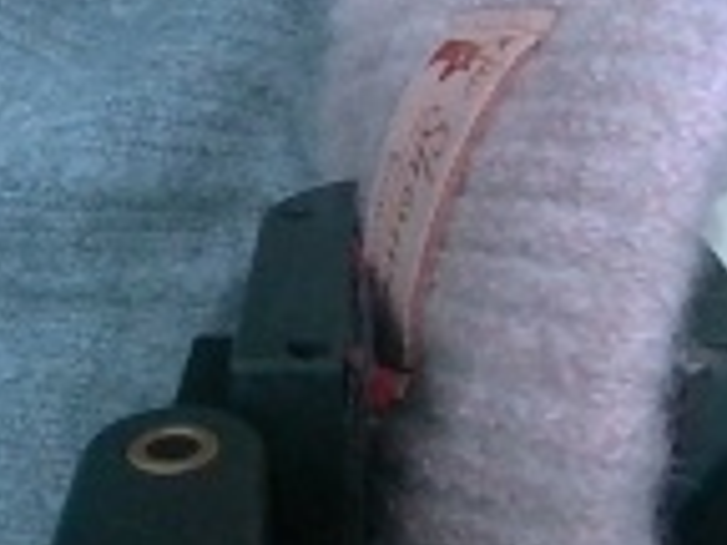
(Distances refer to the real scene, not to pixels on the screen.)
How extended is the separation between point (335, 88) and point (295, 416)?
5.7cm

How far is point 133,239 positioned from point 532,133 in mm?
65

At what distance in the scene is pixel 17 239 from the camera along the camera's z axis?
0.451ft

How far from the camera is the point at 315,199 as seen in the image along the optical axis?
0.108 m

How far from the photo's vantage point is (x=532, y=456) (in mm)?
83

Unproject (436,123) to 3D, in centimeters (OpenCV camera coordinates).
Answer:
(0.6, -1.3, 9.6)

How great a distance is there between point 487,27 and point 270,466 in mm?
45

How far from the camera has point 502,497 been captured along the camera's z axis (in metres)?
0.084

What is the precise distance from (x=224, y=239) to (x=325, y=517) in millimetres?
65

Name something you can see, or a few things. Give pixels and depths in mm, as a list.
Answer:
- pink cuff (557, 244): 85 mm

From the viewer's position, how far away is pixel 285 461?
7.8cm

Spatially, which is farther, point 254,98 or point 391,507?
point 254,98

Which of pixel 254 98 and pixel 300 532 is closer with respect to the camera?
pixel 300 532

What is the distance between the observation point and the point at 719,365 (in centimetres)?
7.8

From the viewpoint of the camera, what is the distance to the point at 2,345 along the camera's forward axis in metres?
0.138

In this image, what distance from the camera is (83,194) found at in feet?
0.448

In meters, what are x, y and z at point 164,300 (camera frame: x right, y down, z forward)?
(-0.025, 0.003, 0.138)
